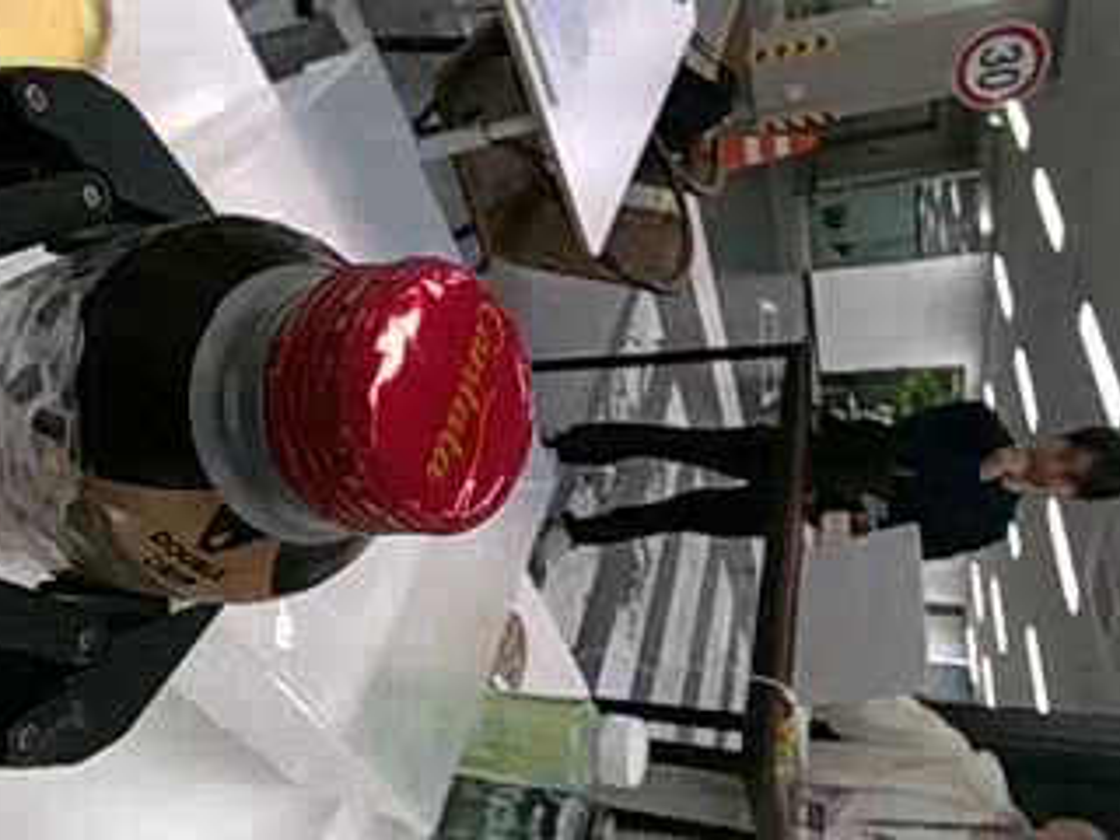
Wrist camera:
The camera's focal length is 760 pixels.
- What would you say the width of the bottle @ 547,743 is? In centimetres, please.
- Around 5.2 centimetres across.
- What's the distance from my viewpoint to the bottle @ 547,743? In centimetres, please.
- I'd estimate 45.3 centimetres.
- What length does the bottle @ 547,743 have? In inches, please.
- Looks like 4.1 inches.
